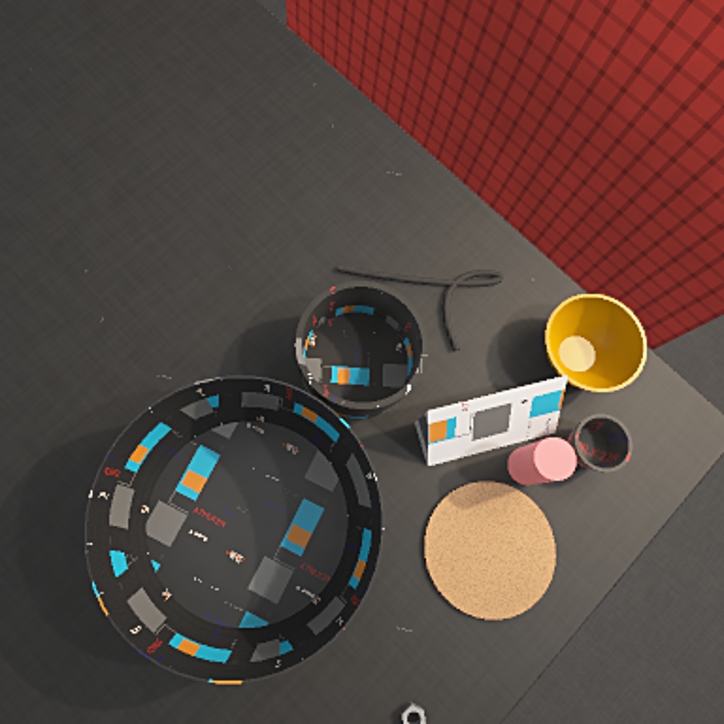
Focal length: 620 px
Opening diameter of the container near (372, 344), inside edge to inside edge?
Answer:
9.1 cm
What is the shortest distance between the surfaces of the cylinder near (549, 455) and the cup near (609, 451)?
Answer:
1.5 cm
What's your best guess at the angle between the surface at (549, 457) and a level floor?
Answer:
0°
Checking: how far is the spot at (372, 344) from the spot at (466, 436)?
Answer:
10.9 cm
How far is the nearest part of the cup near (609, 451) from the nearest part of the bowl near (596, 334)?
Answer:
1.7 cm
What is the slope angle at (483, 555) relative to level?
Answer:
0°
